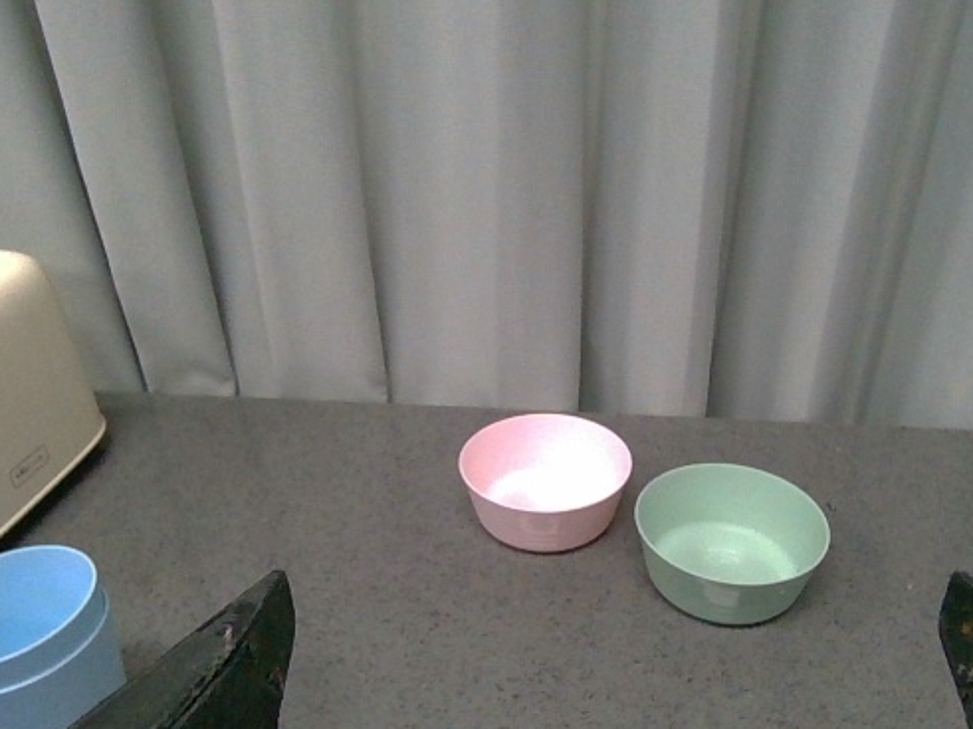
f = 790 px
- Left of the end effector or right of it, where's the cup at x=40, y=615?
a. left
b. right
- a. left
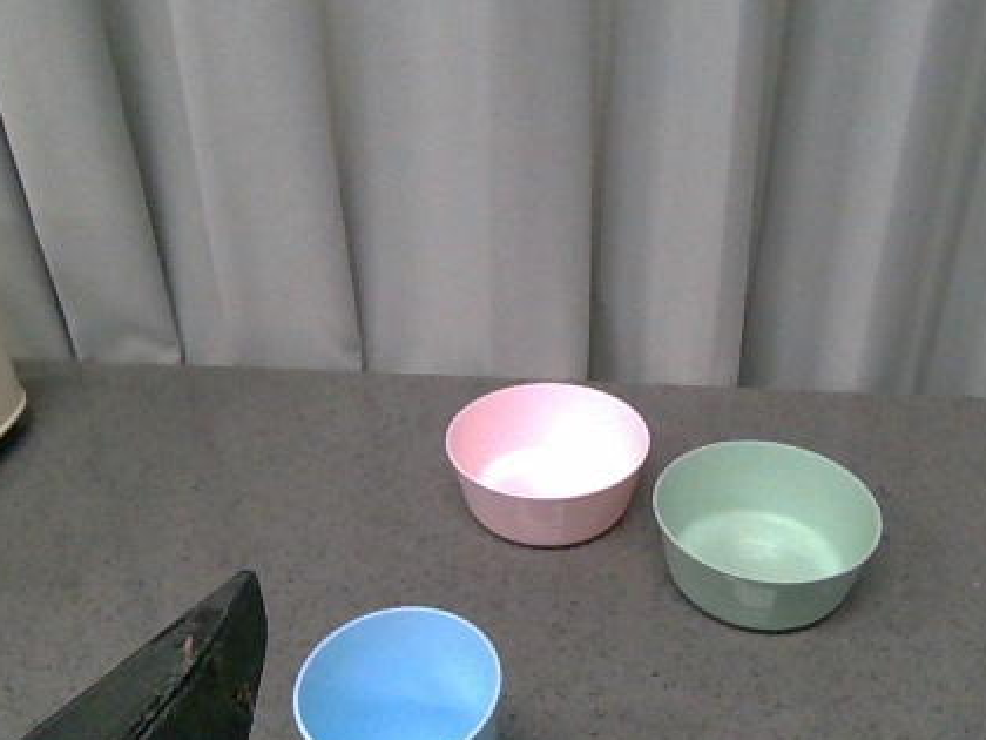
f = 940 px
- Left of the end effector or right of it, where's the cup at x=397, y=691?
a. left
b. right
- a. left
